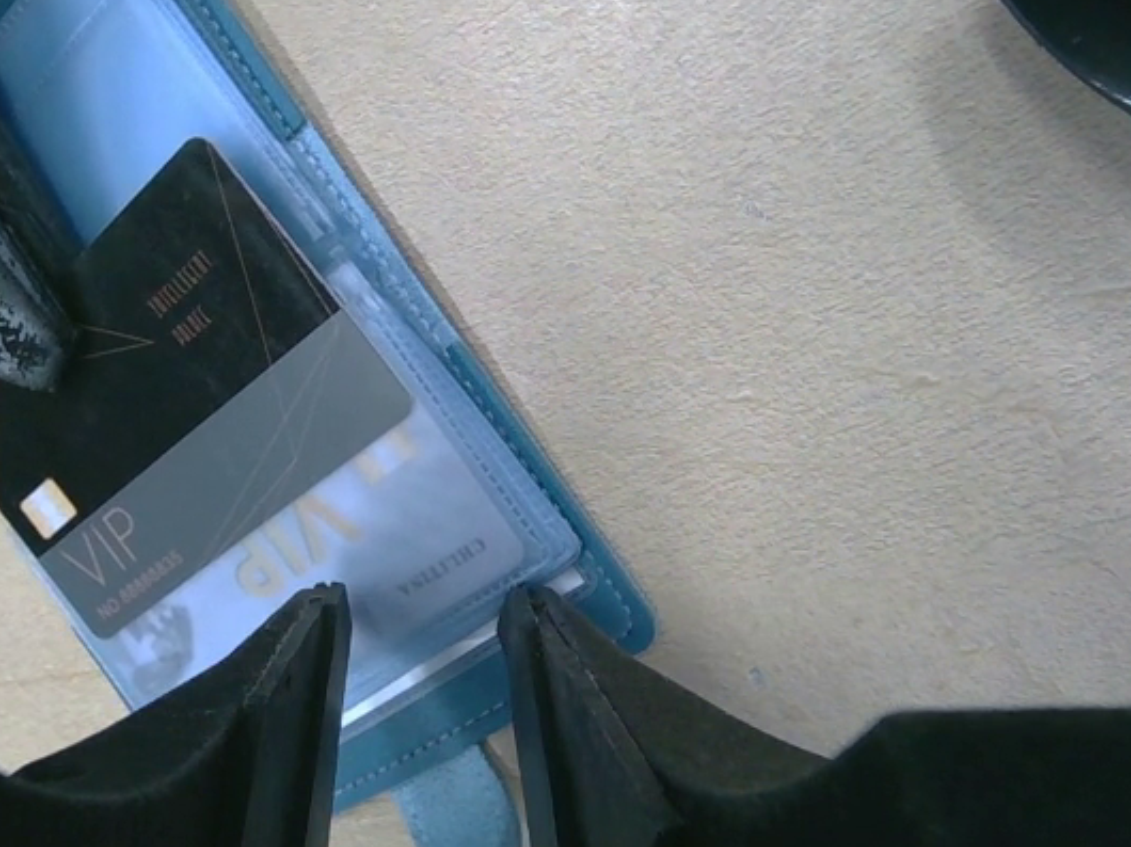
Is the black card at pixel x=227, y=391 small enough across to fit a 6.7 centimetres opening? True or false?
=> True
